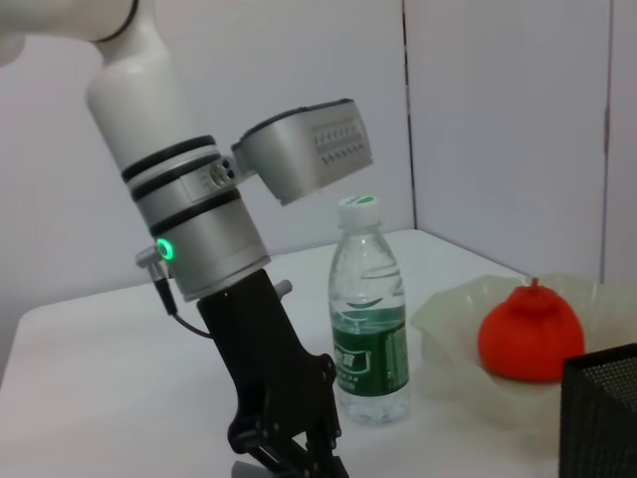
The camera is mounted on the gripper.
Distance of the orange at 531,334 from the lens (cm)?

50.1

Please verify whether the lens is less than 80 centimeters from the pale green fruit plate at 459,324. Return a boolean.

True

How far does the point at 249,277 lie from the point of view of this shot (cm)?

33.3

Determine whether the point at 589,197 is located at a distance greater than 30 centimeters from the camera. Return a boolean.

True

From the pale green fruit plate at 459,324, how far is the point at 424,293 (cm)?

16.9

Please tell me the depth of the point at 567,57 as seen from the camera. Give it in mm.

613

